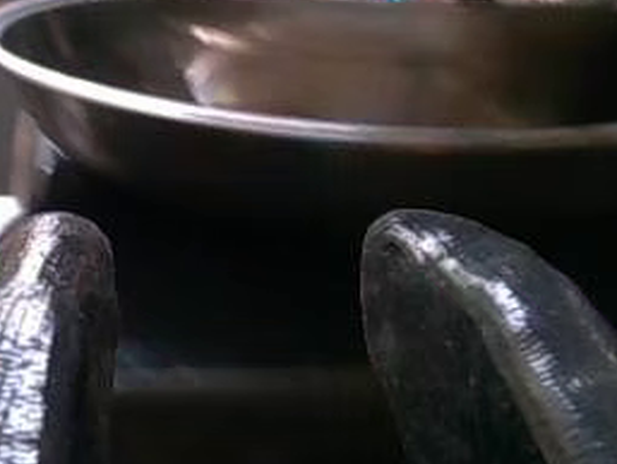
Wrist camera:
Q1. Between the spot at pixel (x=426, y=332) and the spot at pixel (x=452, y=85), which is at greater depth?
A1. the spot at pixel (x=452, y=85)

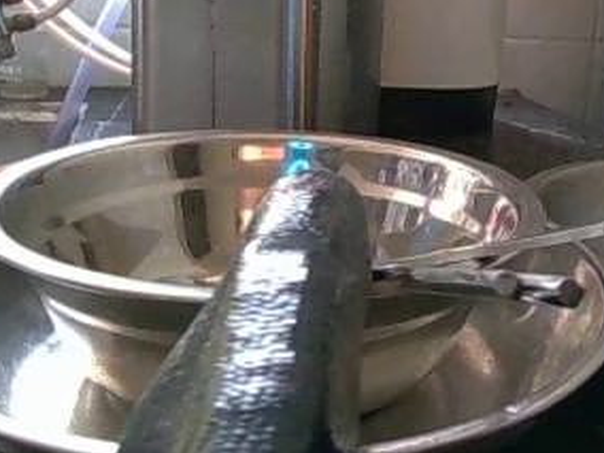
Q2. Between the spot at pixel (x=226, y=73) and the spot at pixel (x=454, y=235), which is at greater depth?
A2. the spot at pixel (x=226, y=73)

